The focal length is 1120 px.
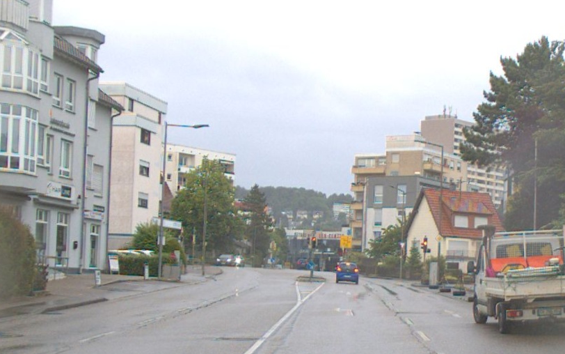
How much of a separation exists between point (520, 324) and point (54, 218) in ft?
106

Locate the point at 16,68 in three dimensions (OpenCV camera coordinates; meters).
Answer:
(-10.44, -4.03, 45.85)

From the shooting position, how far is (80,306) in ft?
113

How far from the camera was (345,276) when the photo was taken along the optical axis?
79132 millimetres

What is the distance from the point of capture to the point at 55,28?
164 ft

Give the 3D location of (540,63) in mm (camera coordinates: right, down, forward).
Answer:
(13485, -5666, 58308)

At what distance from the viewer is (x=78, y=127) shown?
5546 cm

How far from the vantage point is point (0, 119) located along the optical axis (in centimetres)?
4537

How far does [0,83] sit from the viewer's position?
149 ft

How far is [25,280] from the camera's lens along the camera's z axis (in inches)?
1404

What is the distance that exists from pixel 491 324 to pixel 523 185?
60.1 feet

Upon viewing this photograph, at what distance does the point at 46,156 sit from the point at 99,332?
27.1 m

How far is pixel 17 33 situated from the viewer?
153ft

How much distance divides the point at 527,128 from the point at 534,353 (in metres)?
29.5

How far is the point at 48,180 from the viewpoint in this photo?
49322 millimetres

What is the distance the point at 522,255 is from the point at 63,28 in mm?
37951

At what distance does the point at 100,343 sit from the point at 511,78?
43.4m

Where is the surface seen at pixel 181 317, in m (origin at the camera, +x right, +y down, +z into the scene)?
(-2.66, 3.53, 29.83)
